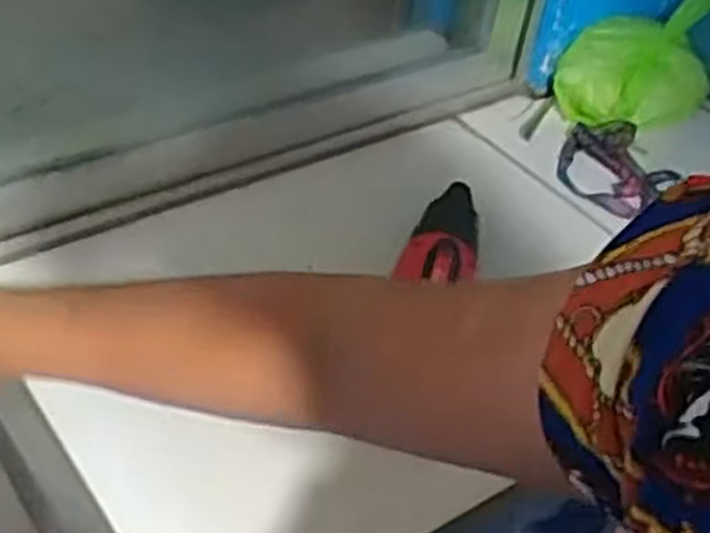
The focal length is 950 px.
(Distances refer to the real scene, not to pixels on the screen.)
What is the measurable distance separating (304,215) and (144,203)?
161 millimetres

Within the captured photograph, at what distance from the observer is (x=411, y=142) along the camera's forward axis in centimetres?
104.7

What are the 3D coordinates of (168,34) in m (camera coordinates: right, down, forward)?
(-0.215, -0.266, 1.085)

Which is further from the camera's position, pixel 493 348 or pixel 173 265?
pixel 173 265

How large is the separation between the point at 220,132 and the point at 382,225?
7.48 inches

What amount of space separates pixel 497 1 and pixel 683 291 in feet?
2.907

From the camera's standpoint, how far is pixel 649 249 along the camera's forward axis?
326mm

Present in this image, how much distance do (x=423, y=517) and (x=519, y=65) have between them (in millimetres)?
635

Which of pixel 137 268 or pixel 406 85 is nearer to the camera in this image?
pixel 137 268

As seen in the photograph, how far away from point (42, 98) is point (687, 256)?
64.8 centimetres

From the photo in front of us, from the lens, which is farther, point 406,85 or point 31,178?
point 406,85

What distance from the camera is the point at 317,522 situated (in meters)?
0.652

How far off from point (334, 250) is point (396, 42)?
364 millimetres

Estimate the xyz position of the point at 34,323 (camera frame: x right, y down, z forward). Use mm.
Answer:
(-172, 31, 502)

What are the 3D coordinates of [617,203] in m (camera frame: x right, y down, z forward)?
(0.271, -0.066, 1.004)

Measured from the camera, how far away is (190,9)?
1088 millimetres

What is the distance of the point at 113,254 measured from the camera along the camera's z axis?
2.823 feet

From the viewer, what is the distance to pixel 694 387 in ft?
0.941

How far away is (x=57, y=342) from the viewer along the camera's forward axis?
496 millimetres

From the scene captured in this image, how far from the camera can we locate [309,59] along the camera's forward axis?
1.117 metres

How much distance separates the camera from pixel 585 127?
1.092 m

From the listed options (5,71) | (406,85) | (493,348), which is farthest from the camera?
(406,85)

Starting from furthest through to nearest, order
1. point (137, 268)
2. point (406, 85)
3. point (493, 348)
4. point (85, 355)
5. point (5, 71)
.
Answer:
point (406, 85)
point (137, 268)
point (5, 71)
point (85, 355)
point (493, 348)
